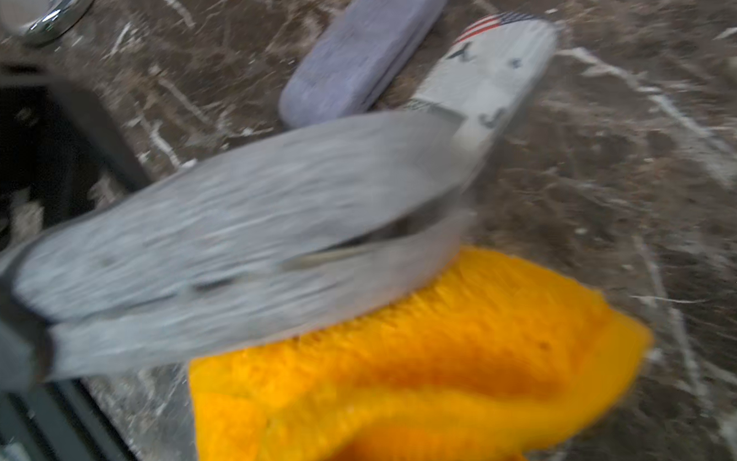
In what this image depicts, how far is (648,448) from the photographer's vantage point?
21.7cm

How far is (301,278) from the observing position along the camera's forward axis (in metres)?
0.066

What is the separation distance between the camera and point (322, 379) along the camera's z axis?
0.245 feet

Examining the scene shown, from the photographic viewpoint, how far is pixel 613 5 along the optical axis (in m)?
0.280

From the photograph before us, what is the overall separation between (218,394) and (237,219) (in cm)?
4.3

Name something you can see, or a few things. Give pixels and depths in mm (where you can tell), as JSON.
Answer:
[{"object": "case", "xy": [248, 236], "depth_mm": 65}, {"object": "cloth", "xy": [419, 368]}]

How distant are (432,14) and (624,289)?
209 mm

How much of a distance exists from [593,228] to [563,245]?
0.066 feet

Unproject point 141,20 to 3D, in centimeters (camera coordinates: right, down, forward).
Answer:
(-24.7, -21.3, 36.2)

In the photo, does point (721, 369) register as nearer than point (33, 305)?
No

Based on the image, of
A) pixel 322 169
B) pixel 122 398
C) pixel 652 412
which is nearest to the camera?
pixel 322 169

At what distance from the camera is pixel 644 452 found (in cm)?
21.6

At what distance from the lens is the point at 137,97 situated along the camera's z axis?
0.336 metres

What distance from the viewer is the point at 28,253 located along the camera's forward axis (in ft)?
0.271

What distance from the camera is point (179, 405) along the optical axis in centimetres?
25.6

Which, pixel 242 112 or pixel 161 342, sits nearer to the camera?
pixel 161 342

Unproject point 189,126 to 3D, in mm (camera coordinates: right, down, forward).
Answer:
(-164, -89, 315)

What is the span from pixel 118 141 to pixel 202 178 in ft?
0.317
